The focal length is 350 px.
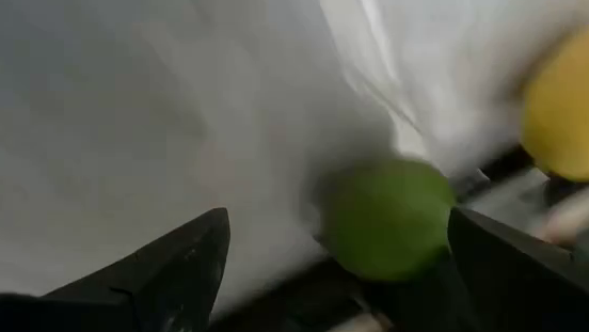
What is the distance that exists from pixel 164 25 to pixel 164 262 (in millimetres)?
77

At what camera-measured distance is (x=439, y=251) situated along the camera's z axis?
162 mm

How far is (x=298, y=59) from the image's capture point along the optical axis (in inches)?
5.20

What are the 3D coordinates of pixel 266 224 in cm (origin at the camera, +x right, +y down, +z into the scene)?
(-1.5, 3.2, 18.8)

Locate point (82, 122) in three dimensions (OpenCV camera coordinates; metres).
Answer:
(-0.075, -0.015, 0.125)

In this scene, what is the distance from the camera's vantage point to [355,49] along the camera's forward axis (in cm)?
13.6

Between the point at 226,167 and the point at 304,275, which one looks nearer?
the point at 226,167

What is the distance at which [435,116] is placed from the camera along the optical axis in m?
0.172

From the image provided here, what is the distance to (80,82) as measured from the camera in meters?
0.116

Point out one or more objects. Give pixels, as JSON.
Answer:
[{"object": "green lime", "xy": [388, 217]}, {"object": "yellow lemon", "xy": [586, 98]}]

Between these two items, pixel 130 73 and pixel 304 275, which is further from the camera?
pixel 304 275

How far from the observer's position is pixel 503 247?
7.9 centimetres

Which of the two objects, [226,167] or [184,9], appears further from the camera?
[226,167]

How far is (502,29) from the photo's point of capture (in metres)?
0.149

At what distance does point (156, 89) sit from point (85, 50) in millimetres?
23

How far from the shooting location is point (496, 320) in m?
0.083

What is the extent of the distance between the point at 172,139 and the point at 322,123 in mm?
63
